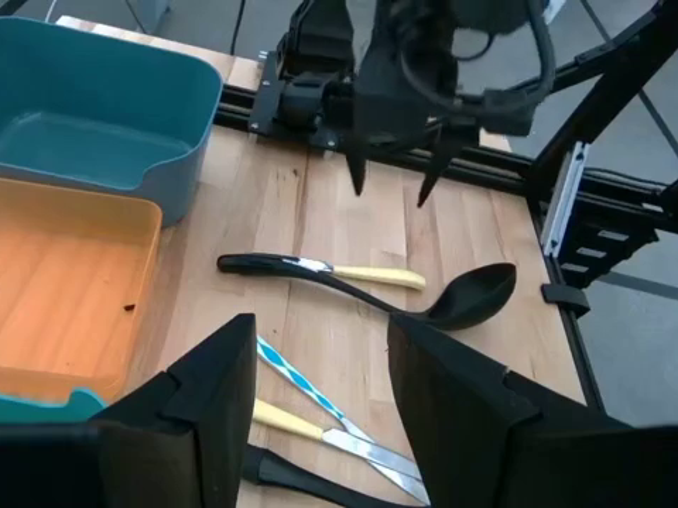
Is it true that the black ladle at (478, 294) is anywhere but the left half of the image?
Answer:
yes
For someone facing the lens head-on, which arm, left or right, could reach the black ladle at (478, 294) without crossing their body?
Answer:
left
